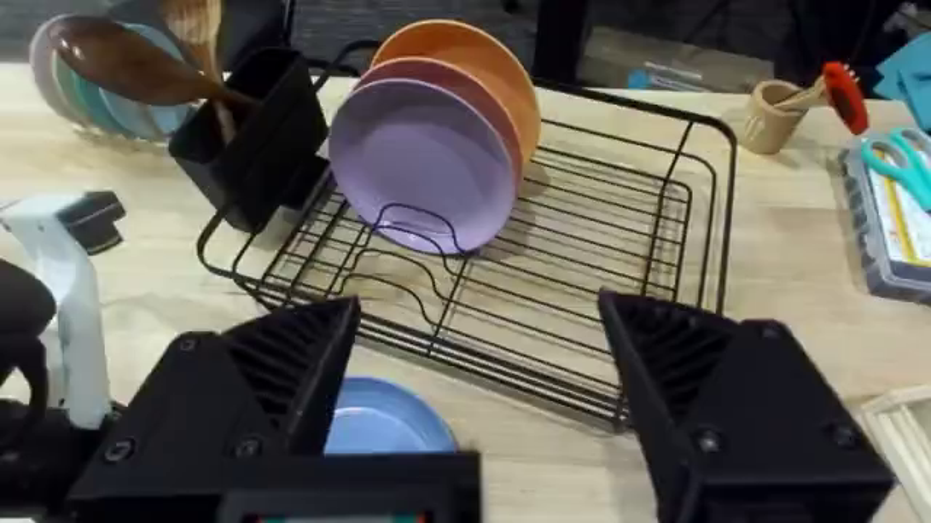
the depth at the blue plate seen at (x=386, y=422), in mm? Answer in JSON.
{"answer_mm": 437}
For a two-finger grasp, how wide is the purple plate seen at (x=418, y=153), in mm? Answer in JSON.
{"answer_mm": 174}
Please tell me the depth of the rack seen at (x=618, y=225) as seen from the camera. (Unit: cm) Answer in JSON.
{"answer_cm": 55.7}
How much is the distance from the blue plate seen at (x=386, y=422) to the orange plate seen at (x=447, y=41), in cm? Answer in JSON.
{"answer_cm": 33.7}
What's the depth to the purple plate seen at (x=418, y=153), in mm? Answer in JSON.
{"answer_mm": 484}
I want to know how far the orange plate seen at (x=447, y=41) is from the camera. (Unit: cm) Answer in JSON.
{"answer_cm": 48.0}
